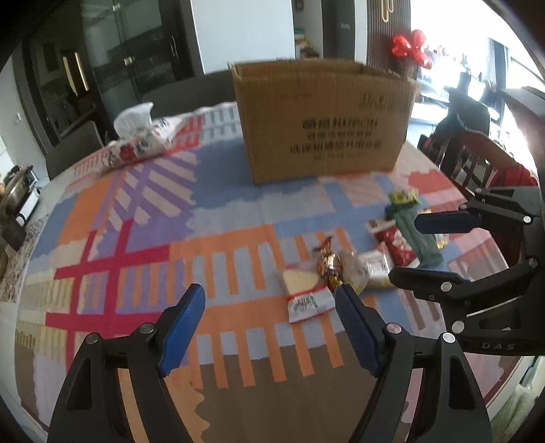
the red packet located at (395, 245) camera distance = 18.7cm
camera depth of the dark green packet located at (422, 238) = 19.5cm
lens-to-open cardboard box located at (324, 119) distance = 20.8cm
the gold foil candy located at (329, 268) distance from lens = 18.2cm
